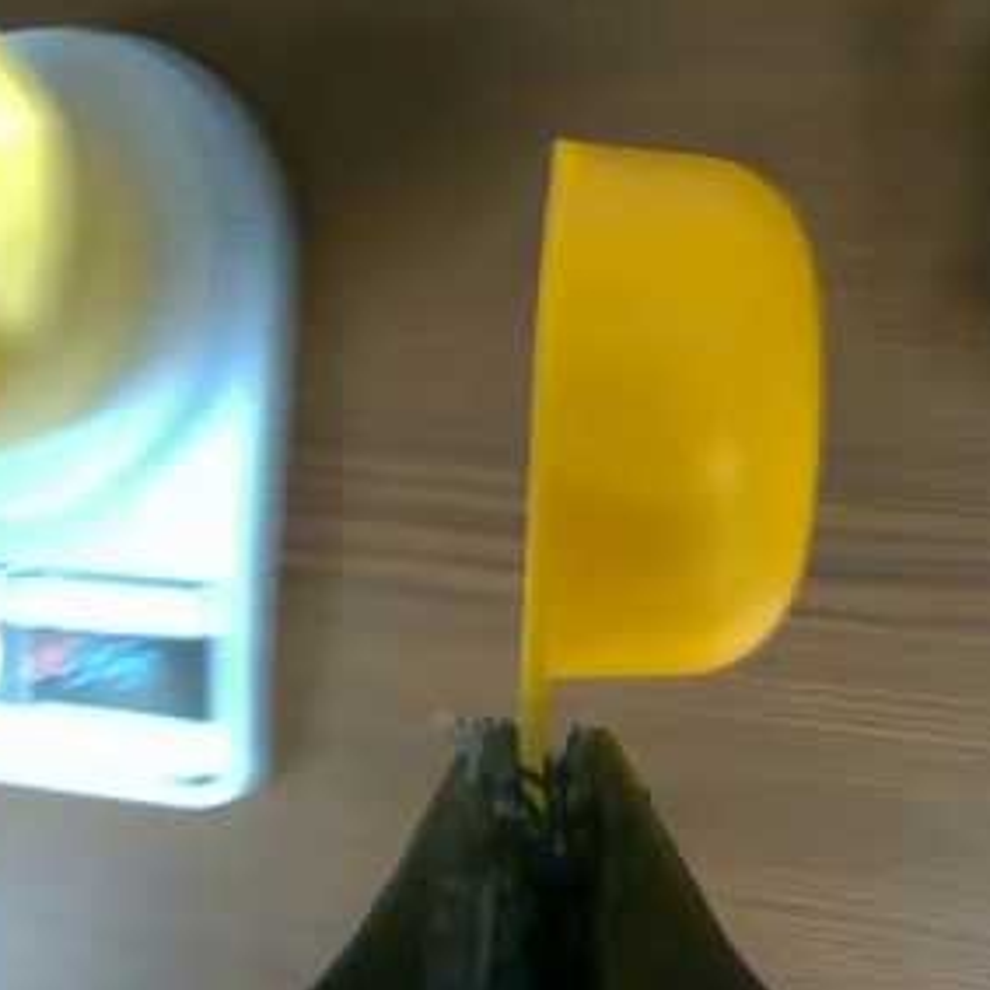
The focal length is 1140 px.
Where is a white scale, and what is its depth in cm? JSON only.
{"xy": [33, 578], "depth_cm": 32.7}
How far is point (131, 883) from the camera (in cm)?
33.0
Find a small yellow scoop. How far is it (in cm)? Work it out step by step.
Position in the image: (680, 327)
Endpoints: (532, 454), (815, 469)
Span in pixels = √((815 - 532)² + (469 - 454)²) = 283 px
Physical span ≈ 2.7 cm
Depth = focal length · physical span / span in pixels = 1140 · 2.7 / 283 = 10.9 cm
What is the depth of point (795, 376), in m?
0.105
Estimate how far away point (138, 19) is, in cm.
37.3
